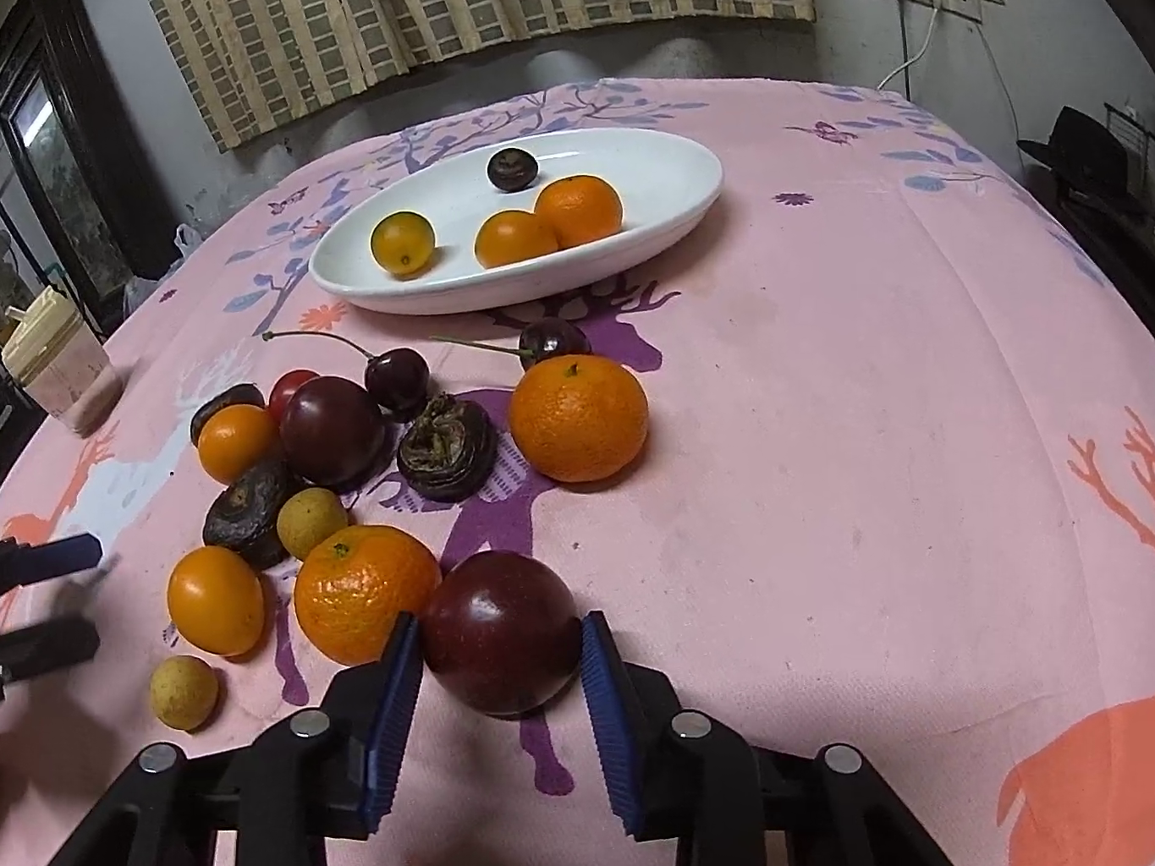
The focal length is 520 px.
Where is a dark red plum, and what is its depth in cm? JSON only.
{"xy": [500, 647], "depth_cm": 11.0}
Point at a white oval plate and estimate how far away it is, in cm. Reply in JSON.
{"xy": [678, 182], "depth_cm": 26.5}
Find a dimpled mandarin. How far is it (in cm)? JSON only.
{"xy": [365, 592], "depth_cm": 12.8}
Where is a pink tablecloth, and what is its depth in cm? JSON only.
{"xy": [838, 512], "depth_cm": 12.8}
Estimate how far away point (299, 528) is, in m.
0.164
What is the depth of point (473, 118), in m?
0.541
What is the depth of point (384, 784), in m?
0.073
